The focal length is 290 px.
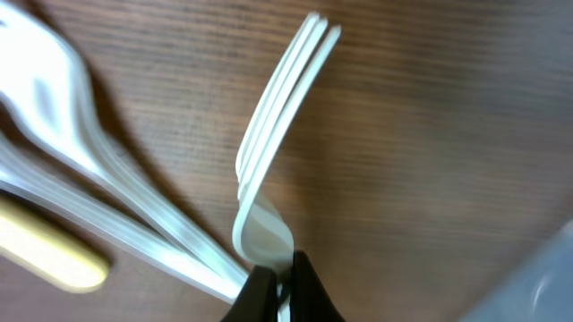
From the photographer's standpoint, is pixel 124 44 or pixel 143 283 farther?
pixel 143 283

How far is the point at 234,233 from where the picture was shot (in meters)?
0.109

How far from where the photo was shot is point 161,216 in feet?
0.338

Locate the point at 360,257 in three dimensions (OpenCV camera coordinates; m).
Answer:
(0.030, 0.038, 0.117)

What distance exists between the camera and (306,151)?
8.8 centimetres

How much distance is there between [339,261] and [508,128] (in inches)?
2.95

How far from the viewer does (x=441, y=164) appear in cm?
8.9

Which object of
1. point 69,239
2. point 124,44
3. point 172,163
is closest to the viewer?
point 124,44

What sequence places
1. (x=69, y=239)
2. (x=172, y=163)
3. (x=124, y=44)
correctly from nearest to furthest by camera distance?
(x=124, y=44), (x=172, y=163), (x=69, y=239)

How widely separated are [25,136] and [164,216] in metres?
0.048

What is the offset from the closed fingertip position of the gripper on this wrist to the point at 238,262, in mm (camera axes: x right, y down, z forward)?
(-19, 8, 26)

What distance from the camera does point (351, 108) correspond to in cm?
7.9

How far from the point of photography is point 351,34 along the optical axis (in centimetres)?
6.8

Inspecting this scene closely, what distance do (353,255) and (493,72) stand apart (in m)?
0.079

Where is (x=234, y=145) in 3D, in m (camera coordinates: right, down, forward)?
(-0.016, -0.005, 0.087)

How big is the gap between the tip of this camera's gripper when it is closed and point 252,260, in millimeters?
21

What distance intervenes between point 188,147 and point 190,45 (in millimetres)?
30

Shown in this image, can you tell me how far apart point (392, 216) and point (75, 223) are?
11.9cm

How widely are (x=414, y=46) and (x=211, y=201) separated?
77 mm

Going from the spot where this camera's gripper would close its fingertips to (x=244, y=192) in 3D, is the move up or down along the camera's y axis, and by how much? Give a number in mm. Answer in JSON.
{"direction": "up", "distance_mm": 23}

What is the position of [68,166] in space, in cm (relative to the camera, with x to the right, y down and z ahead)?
(-7.3, 0.2, 9.6)

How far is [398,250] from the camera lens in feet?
0.374

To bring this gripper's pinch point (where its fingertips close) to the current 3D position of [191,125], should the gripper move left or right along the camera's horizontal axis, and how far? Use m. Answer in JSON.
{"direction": "left", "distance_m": 0.027}

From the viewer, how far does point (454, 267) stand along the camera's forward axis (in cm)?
12.0

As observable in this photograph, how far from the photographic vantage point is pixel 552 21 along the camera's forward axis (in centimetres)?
6.6

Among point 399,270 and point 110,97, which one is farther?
point 399,270

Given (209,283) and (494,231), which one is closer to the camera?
(494,231)
